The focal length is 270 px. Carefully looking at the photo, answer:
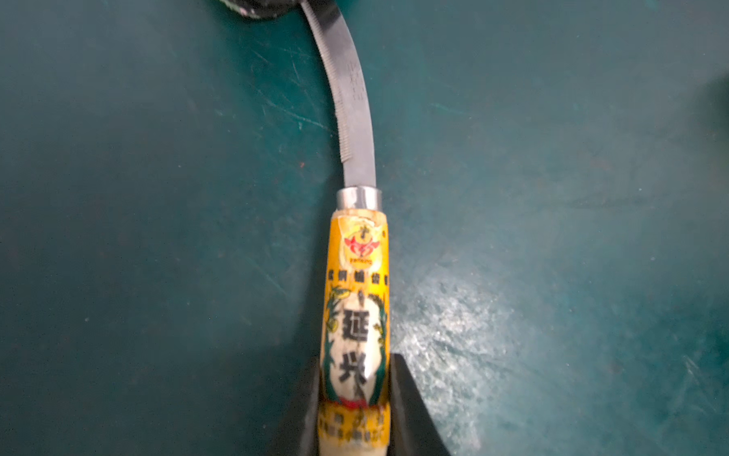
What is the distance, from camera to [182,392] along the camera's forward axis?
8.5cm

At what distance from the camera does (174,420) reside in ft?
0.28

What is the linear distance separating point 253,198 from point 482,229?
92mm

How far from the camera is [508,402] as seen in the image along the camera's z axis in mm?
108

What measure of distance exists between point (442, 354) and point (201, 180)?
108 mm

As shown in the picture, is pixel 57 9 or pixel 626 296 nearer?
pixel 57 9

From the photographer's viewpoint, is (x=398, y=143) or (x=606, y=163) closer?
(x=398, y=143)

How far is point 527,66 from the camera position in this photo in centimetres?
13.5

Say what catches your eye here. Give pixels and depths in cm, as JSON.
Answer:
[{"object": "blade", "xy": [354, 99], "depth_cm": 9.9}]

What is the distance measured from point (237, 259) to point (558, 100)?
160 mm

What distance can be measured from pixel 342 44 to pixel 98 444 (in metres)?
0.15

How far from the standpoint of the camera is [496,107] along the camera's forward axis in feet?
0.42

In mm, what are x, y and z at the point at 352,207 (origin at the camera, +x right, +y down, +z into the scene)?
(-4, -6, 85)

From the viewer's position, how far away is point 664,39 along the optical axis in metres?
0.16

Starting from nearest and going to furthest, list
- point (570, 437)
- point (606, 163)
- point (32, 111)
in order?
point (32, 111) < point (570, 437) < point (606, 163)

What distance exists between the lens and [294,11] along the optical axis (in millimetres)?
113

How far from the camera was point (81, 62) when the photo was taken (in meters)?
0.09

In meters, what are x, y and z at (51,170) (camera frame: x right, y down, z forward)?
(-0.104, -0.018, 0.086)
